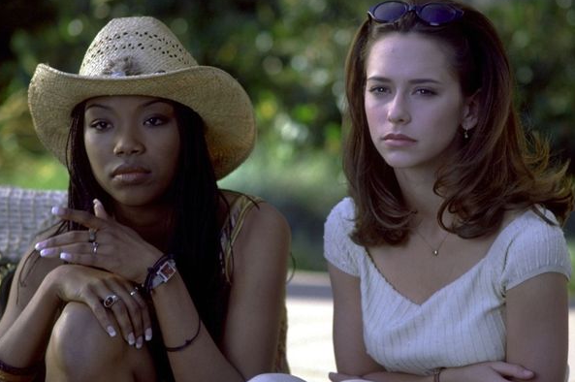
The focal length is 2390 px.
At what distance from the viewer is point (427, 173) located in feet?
19.5

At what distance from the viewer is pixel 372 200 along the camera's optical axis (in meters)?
6.20

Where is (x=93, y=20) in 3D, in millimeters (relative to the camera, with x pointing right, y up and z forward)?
(-1920, 1685, 23666)

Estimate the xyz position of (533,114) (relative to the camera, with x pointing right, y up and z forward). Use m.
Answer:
(1.91, 0.59, 18.51)

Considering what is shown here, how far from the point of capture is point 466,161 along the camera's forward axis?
5.74m

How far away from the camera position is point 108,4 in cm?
2379

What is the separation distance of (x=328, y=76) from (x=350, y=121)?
1382 centimetres

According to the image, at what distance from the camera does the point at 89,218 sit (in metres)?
6.01

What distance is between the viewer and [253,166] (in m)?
20.0

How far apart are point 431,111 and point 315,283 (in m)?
9.33

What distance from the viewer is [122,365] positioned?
5.77 meters

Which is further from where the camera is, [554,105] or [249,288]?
[554,105]

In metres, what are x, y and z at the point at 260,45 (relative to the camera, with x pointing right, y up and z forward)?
(-0.25, 1.36, 22.24)

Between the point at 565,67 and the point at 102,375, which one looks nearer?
the point at 102,375

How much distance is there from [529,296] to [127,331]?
1.00m

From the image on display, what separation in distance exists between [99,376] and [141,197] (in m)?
0.75

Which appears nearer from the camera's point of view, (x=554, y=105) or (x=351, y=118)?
(x=351, y=118)

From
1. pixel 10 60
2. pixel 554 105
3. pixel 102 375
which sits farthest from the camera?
pixel 10 60

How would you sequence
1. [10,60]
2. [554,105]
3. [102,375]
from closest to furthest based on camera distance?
1. [102,375]
2. [554,105]
3. [10,60]

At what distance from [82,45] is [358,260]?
17.6 m

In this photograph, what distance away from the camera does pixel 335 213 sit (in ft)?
21.1

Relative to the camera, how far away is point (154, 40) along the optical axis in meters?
6.51

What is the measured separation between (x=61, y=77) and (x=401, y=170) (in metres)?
0.96
